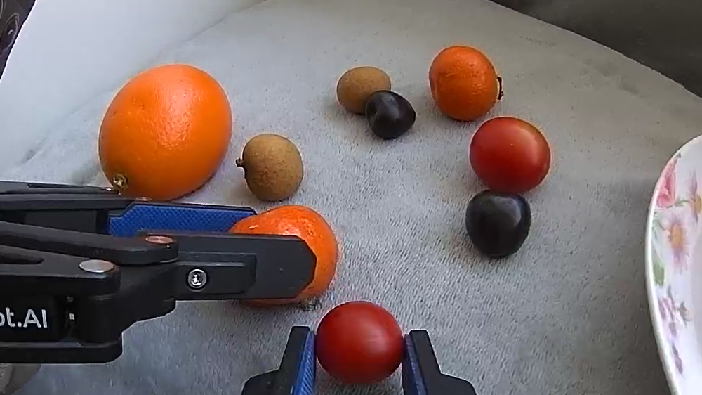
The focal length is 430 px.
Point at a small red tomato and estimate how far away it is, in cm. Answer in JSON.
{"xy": [360, 341], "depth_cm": 11.2}
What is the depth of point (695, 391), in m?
0.085
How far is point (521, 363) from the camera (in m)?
0.127
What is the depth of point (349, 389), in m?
0.131
